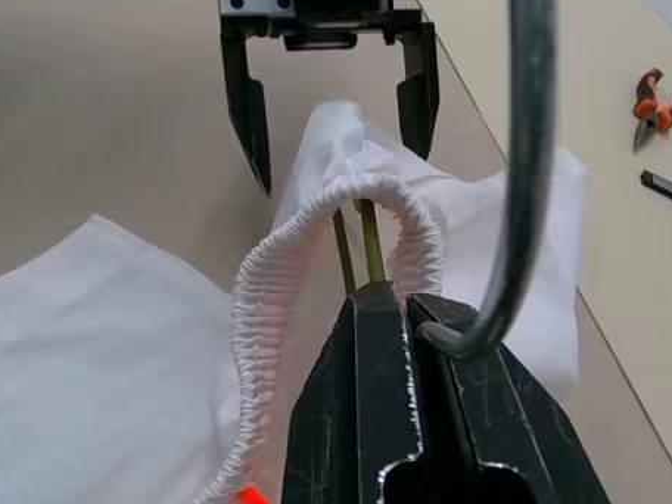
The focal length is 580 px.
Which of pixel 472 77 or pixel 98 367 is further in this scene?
pixel 472 77

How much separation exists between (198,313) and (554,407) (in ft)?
0.750

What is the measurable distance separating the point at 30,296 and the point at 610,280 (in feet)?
1.111

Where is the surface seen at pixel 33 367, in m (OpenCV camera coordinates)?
(-0.121, 0.046, 0.237)

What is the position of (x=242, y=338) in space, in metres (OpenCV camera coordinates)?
(-0.023, 0.021, 0.143)

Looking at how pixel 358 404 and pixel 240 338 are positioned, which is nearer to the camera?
pixel 358 404

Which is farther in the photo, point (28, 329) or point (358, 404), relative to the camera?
point (28, 329)

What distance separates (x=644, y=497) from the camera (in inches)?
10.95

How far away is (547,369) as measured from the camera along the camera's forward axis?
25.5 cm

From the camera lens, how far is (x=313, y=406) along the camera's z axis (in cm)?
6.6

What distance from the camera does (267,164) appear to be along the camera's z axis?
0.928ft

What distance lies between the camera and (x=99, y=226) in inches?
11.33

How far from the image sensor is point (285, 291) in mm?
140

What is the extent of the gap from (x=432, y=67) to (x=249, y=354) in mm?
194

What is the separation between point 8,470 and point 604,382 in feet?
0.956

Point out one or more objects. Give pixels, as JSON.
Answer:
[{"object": "thin grey wire hanger", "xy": [528, 108]}]

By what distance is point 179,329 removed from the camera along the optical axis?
26.6 centimetres

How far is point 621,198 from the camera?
1.460ft
